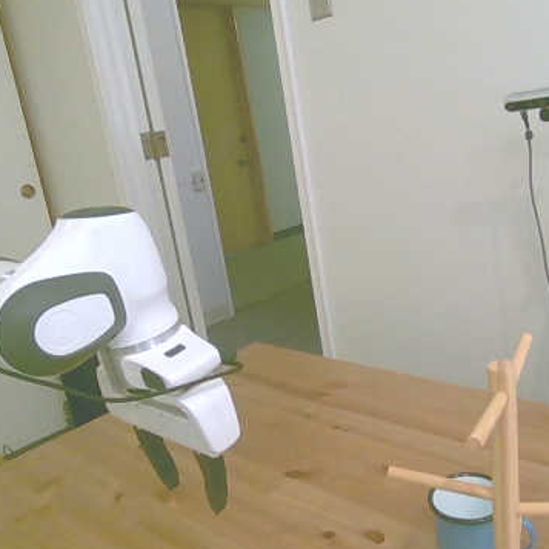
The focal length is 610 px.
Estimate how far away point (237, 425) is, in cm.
61.4
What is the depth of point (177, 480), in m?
0.731
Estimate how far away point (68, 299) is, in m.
0.515
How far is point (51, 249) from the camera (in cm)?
54.1
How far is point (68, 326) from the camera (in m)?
0.518
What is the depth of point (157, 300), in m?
0.601
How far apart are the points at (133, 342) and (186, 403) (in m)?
0.080
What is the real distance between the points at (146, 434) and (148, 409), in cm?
6.0
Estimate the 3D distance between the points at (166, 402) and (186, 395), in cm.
5.5
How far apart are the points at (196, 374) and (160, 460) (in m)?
0.190
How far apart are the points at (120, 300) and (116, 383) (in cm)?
10.7
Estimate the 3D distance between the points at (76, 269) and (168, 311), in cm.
10.6
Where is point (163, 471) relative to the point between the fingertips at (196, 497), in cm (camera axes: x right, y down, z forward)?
-4.1, -2.7, 1.1
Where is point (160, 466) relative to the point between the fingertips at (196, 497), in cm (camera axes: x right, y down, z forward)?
-4.3, -3.4, 0.7
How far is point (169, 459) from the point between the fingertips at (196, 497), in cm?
5.6
